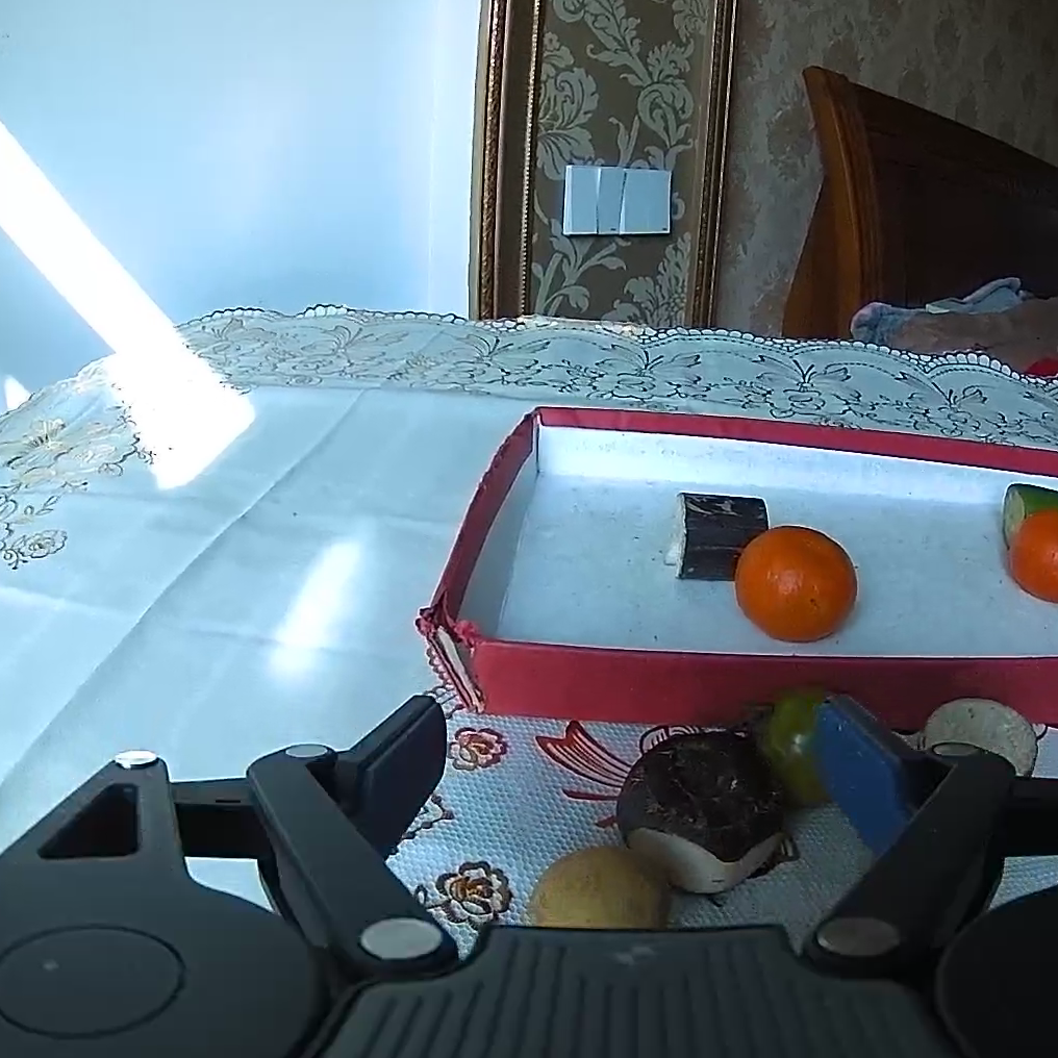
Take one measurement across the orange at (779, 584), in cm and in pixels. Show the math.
Physical size ≈ 4.3 cm
Edges: (734, 584), (856, 584)
Size in the image = 856 - 734 = 122 px
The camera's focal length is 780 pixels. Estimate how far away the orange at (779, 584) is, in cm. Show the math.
Depth = focal length × physical size / size in the image = 780 × 4.3 / 122 = 27.5 cm
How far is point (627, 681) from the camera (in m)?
0.216
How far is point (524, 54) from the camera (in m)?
0.777
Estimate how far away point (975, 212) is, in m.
1.481
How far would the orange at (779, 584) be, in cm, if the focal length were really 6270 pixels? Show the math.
Depth = focal length × physical size / size in the image = 6270 × 4.3 / 122 = 221.0 cm
